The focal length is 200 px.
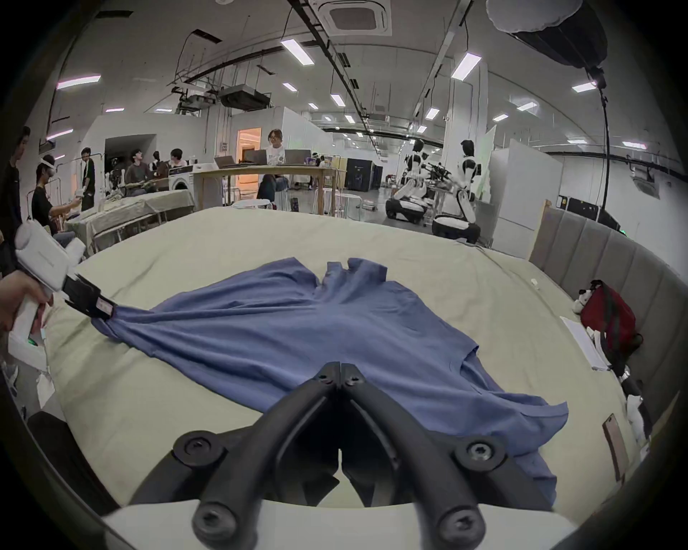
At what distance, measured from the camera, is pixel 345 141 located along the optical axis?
7231 millimetres

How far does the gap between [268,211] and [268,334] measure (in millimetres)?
949

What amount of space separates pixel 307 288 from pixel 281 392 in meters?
0.22

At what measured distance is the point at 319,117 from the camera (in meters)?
6.84

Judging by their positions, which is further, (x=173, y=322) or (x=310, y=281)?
(x=310, y=281)

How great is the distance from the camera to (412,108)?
6124mm

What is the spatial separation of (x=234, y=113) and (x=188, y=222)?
26.004 feet

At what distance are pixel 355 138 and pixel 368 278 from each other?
8722mm

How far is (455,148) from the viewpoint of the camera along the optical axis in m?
4.30

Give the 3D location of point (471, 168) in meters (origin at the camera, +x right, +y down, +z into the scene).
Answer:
(1.688, -1.415, 2.118)

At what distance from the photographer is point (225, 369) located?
0.20m

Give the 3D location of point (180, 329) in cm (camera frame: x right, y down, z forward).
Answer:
(-25.3, 8.4, 24.1)

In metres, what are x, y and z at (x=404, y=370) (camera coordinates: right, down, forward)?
(0.077, 0.122, 0.235)

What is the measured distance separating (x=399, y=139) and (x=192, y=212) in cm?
800.4

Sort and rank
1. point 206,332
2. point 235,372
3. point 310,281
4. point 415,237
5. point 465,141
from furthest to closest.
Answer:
point 465,141 → point 415,237 → point 310,281 → point 206,332 → point 235,372

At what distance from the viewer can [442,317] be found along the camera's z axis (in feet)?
1.20

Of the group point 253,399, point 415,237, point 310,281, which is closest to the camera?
point 253,399

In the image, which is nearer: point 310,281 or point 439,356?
point 439,356

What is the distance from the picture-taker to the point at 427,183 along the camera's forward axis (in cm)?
325.0

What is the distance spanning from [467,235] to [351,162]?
20.737 feet

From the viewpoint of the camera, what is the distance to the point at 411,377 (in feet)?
0.73

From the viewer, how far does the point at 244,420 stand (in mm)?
158

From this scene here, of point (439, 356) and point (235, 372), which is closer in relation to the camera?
point (235, 372)
